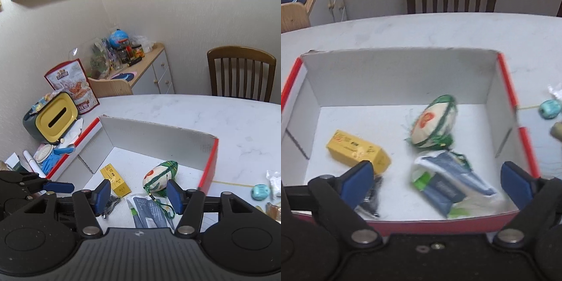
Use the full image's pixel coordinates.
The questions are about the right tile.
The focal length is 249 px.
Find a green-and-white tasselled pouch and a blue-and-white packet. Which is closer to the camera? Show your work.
Green-and-white tasselled pouch: pixel (436, 121), depth ≈ 28.6 cm
Blue-and-white packet: pixel (454, 183), depth ≈ 25.0 cm
Comparison: 25.0 < 28.6
Closer to the camera: blue-and-white packet
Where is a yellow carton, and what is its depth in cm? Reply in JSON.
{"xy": [357, 149], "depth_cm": 29.7}
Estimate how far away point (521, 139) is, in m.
0.241
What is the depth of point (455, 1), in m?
1.128
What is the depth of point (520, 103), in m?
0.406
